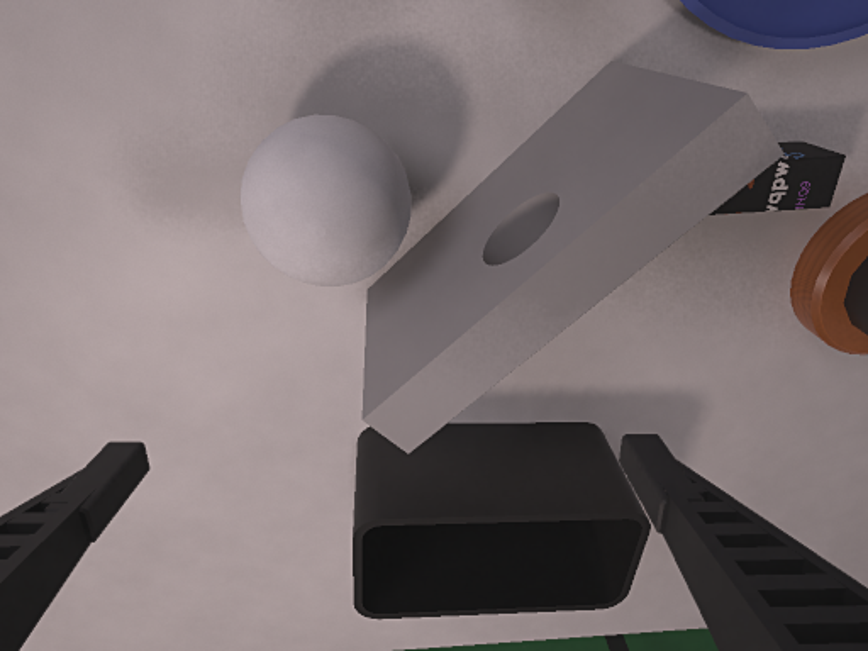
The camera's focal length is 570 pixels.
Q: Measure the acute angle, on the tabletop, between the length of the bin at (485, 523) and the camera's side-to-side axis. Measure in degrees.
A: 3
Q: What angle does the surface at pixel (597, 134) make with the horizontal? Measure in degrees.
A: 90
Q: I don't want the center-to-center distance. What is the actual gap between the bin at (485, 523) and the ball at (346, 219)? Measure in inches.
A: 4
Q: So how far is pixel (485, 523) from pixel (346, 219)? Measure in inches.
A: 9
